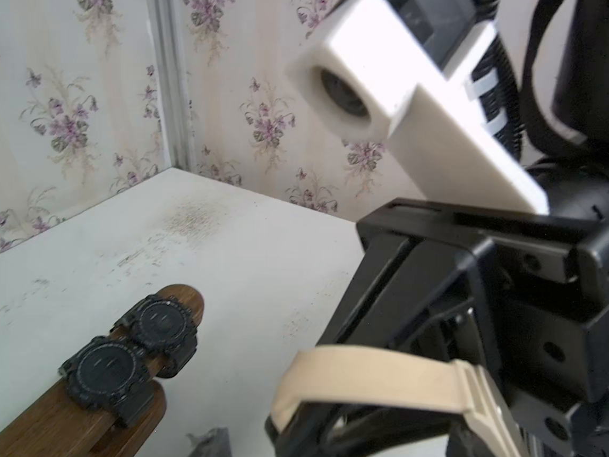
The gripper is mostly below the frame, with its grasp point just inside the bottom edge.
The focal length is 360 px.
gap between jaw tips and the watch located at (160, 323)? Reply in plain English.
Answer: Around 0.274 m, I'd say.
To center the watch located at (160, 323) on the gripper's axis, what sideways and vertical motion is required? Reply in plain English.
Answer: You'd move 0.162 m left and 0.116 m down.
